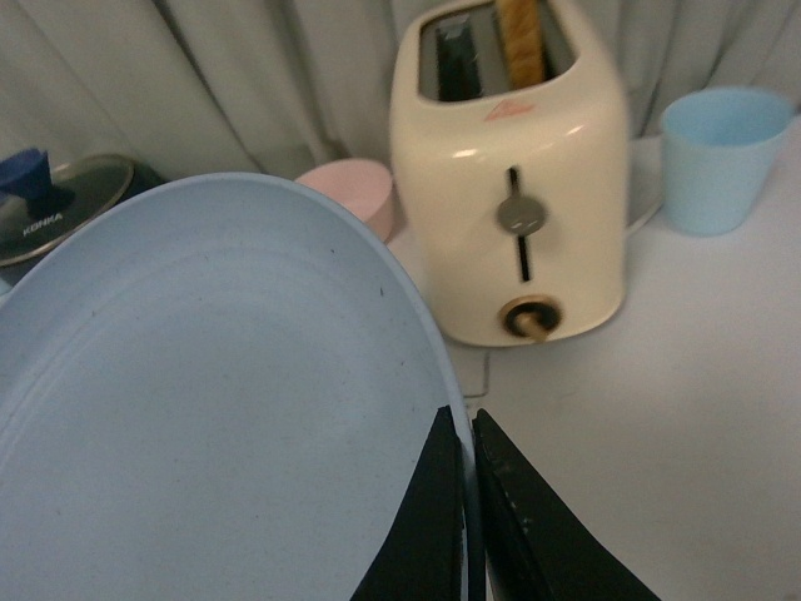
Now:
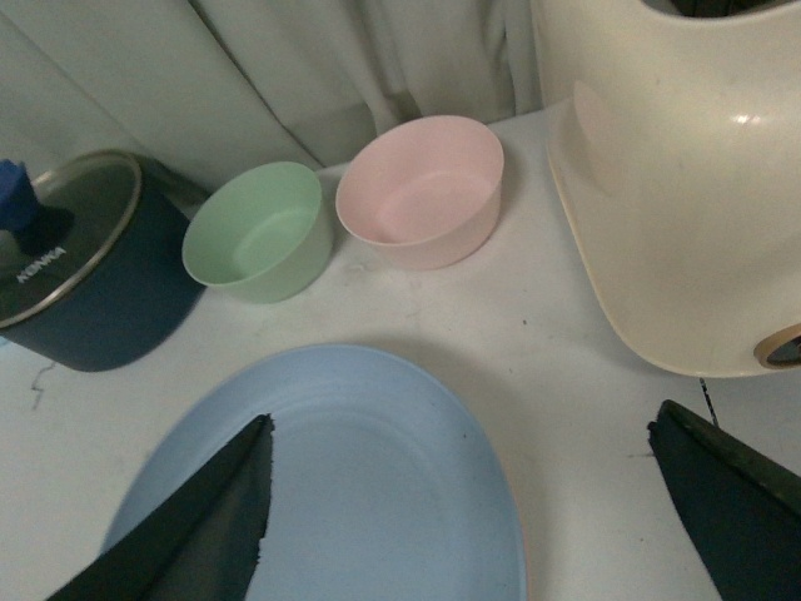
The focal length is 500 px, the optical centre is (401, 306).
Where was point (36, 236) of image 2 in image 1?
[44, 205]
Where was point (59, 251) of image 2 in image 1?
[58, 216]
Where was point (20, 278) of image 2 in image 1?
[25, 232]
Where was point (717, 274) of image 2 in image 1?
[449, 255]
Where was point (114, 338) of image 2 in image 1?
hidden
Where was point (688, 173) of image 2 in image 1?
[414, 185]
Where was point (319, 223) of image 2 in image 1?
hidden
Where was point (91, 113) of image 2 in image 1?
[105, 124]
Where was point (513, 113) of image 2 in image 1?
hidden
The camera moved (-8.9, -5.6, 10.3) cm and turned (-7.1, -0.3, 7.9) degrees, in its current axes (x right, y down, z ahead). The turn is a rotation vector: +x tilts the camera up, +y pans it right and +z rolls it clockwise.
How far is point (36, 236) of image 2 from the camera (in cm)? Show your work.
In image 1: (44, 205)
Lens distortion: small
Without the rotation = (44, 205) rotated by (7.1, 0.3, -7.9) degrees = (23, 191)
Shift in y = 191 - 236 = -45 px
Pixels from centre = 191 - 306 = -115 px
Depth = (focal length * move down - pixels from centre * move ahead) / shift = (500 * (-5.6) - (-115) * 10.3) / (-45) = (-2800 - (-1184.5)) / (-45) = -1615.5 / (-45) = 35.9 cm
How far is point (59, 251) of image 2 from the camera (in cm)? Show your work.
In image 1: (58, 216)
Lens distortion: small
Without the rotation = (58, 216) rotated by (7.1, 0.3, -7.9) degrees = (40, 201)
Shift in y = 201 - 251 = -50 px
Pixels from centre = 201 - 306 = -105 px
Depth = (focal length * move down - pixels from centre * move ahead) / shift = (500 * (-5.6) - (-105) * 10.3) / (-50) = (-2800 - (-1081.5)) / (-50) = -1718.5 / (-50) = 34.4 cm
